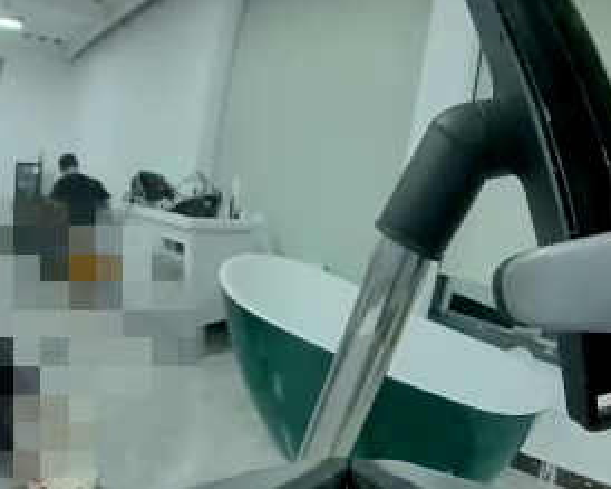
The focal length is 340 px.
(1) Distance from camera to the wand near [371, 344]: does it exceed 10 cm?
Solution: Yes.
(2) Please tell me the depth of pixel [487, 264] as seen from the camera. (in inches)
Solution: 55.2 in.
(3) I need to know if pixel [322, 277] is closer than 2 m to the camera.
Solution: Yes.
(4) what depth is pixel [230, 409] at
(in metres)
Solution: 1.372 m.
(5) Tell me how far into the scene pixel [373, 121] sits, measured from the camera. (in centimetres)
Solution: 173.1 cm.
